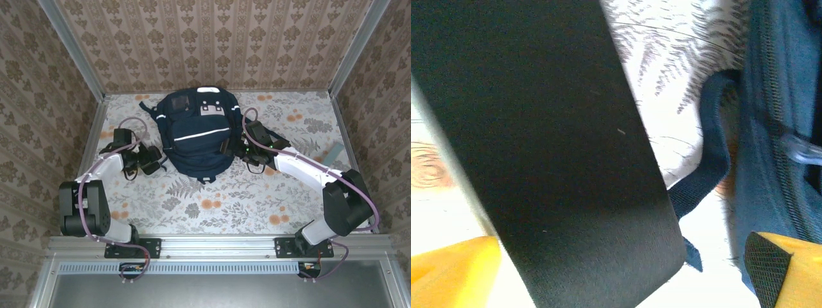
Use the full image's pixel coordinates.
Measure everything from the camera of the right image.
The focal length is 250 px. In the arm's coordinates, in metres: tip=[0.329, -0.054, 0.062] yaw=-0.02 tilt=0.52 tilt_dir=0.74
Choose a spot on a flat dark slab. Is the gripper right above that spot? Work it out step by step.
Flat dark slab: at (559, 148)
Spot straight below the gripper: (606, 227)
Offset right in the picture ≈ -0.020 m
Offset up in the picture ≈ 0.037 m
Picture right, in the arm's axes = (cos(yaw), sin(yaw)) = (cos(-0.02), sin(-0.02)) = (1.000, -0.020)
Picture up, in the arm's axes = (-sin(yaw), cos(yaw)) = (0.020, 1.000)
Move = offset right × picture right + offset up × picture up = -0.020 × (1.000, -0.020) + 0.037 × (0.020, 1.000) = (-0.019, 0.037) m
New position = tip + move = (0.329, -0.054) + (-0.019, 0.037) = (0.310, -0.017) m
Length of the move = √((-0.019)² + 0.037²) = 0.042 m
Lined up (within 0.02 m)? 0.042 ≥ 0.02, so no
